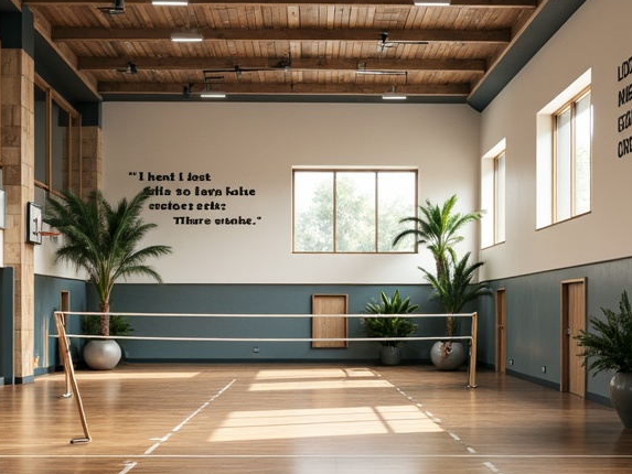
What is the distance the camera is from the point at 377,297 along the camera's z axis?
22941 millimetres

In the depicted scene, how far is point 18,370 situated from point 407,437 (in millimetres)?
9598

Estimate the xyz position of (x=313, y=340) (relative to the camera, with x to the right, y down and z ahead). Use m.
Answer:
(-0.05, 2.53, 22.29)

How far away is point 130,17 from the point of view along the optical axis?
1765cm

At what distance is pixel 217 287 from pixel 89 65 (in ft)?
20.0

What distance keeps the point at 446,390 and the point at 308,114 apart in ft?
31.6

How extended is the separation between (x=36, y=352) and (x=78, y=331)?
94.7 inches

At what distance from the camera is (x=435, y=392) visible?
600 inches

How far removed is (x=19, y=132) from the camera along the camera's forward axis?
54.9ft

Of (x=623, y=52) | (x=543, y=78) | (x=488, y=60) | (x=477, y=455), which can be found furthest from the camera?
(x=488, y=60)

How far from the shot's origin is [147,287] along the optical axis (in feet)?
75.3

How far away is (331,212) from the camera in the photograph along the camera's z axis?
2311cm

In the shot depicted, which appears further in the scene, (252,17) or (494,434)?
(252,17)

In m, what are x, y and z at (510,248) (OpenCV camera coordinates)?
(4.13, 0.25, 19.40)

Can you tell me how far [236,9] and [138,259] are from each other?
7.90 m

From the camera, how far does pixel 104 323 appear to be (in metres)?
21.8

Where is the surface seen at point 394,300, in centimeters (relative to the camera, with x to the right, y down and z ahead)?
(194, 157, 2252)

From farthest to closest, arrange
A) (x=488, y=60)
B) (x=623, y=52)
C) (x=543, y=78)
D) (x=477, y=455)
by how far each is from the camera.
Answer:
(x=488, y=60) → (x=543, y=78) → (x=623, y=52) → (x=477, y=455)

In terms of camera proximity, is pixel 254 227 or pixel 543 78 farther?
pixel 254 227

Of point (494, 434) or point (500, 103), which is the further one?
point (500, 103)

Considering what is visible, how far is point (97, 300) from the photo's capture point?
22.4 meters

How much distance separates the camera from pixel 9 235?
55.3 ft

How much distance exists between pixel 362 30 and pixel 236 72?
159 inches
